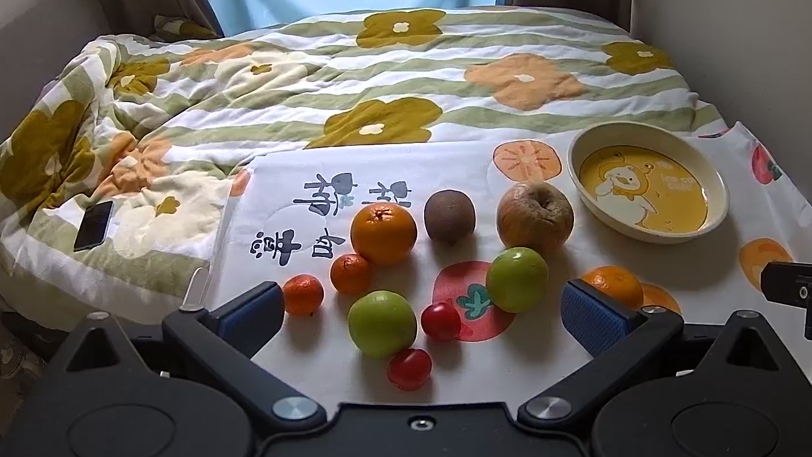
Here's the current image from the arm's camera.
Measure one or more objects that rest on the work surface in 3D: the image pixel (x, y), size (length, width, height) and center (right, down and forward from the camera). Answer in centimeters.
red cherry tomato: [410, 369], [3.2, 2.7, 2.2], [0.4, 10.9, 31.3] cm
green fruit: [382, 324], [4.8, 4.1, 4.6], [-1.7, 8.0, 32.6] cm
red cherry tomato: [440, 321], [2.8, 2.6, 2.2], [2.8, 7.8, 33.9] cm
green fruit: [516, 280], [4.7, 3.7, 4.7], [9.0, 4.9, 34.4] cm
orange fruit: [303, 294], [3.3, 2.9, 3.0], [-8.6, 6.2, 36.0] cm
red yellow apple: [537, 216], [6.4, 5.4, 6.1], [11.4, 0.2, 37.4] cm
orange fruit: [383, 233], [5.4, 4.5, 4.7], [-2.0, 1.1, 38.9] cm
brown kiwi: [449, 215], [4.9, 4.4, 3.2], [4.2, -0.4, 40.7] cm

